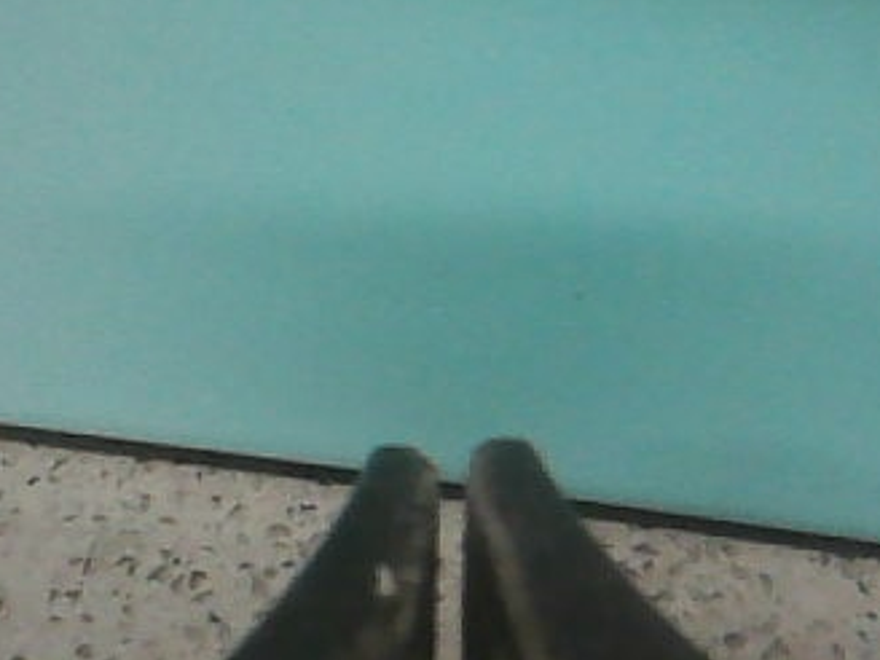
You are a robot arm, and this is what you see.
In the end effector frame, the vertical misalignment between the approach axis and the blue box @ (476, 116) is 3 cm up.
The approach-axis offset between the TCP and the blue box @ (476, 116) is 4 cm.
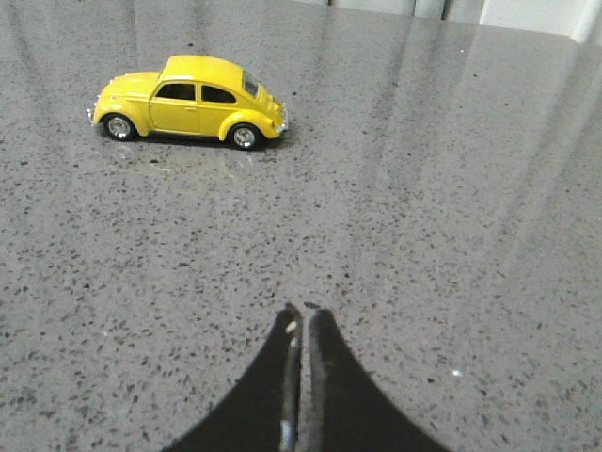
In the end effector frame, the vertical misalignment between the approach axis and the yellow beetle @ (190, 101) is 4 cm up.
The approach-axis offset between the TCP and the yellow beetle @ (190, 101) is 16 cm.
